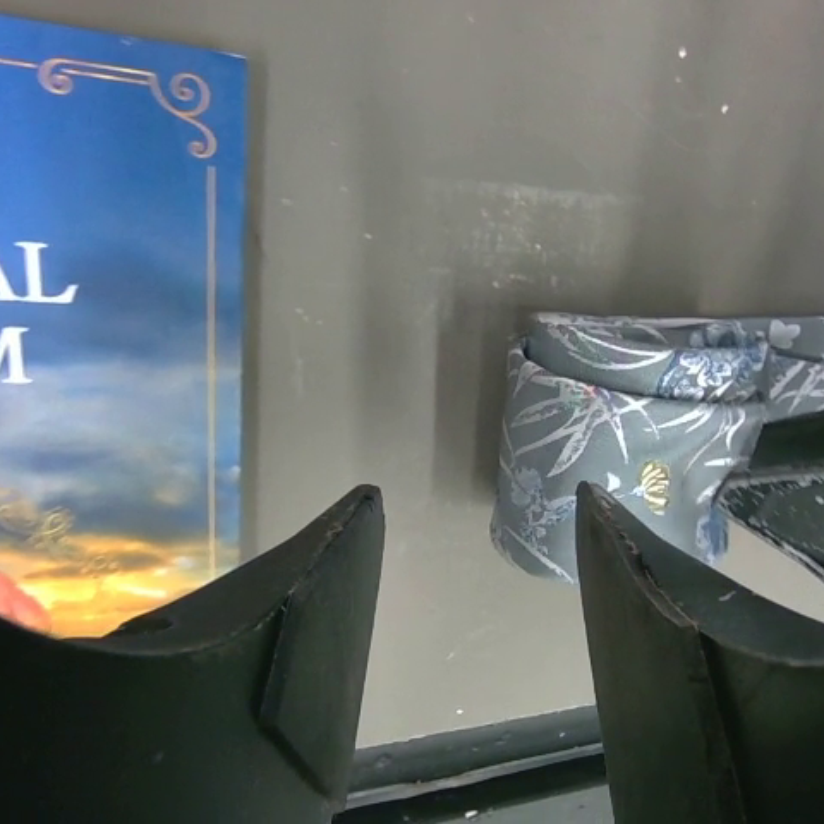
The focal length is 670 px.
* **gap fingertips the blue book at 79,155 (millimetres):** 114
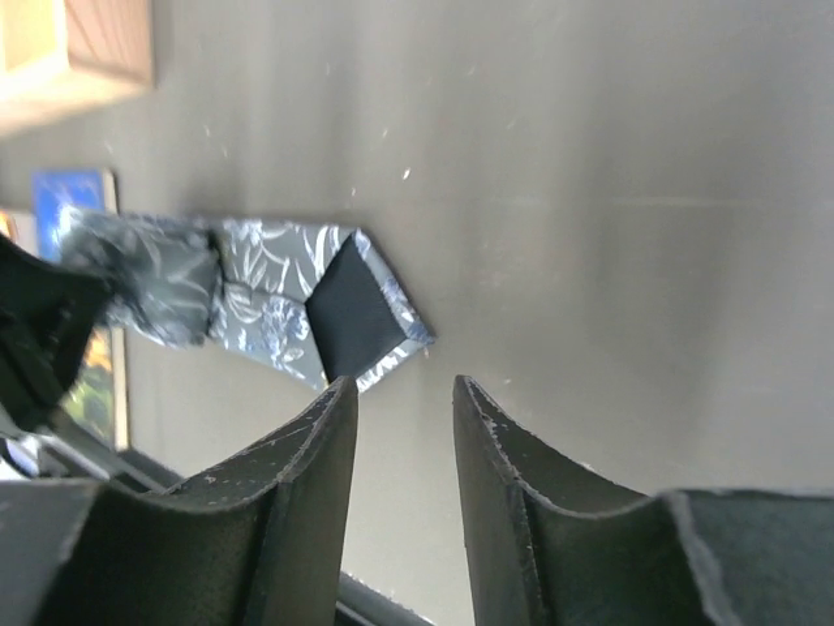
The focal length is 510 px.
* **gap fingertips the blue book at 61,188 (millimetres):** 396
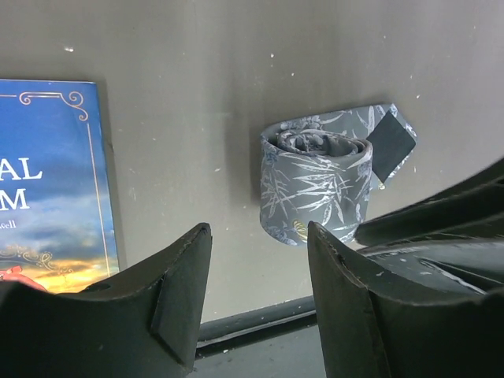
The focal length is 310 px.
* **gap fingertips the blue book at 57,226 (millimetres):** 141
